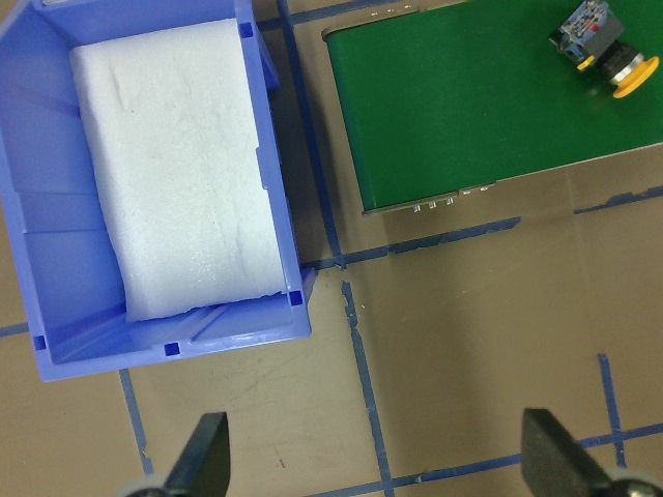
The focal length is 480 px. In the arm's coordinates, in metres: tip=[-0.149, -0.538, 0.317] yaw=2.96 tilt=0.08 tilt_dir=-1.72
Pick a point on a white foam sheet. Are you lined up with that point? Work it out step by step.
White foam sheet: pixel (167, 111)
Where the gripper would land: (350, 298)
Error right in the image ≈ -0.165 m
Error up in the image ≈ 0.180 m
Image right, in the arm's axes = (cos(yaw), sin(yaw)) = (cos(2.96), sin(2.96)) = (-0.984, 0.181)
Image up, in the arm's axes = (-sin(yaw), cos(yaw)) = (-0.181, -0.984)
Move = error right × image right + error up × image up = -0.165 × (-0.984, 0.181) + 0.180 × (-0.181, -0.984) = (0.130, -0.207) m
Goal = tip + move = (-0.149, -0.538) + (0.130, -0.207) = (-0.019, -0.745) m
Distance to move = √(0.130² + (-0.207)²) = 0.244 m
Lined up (within 0.02 m)? 0.244 ≥ 0.02, so no
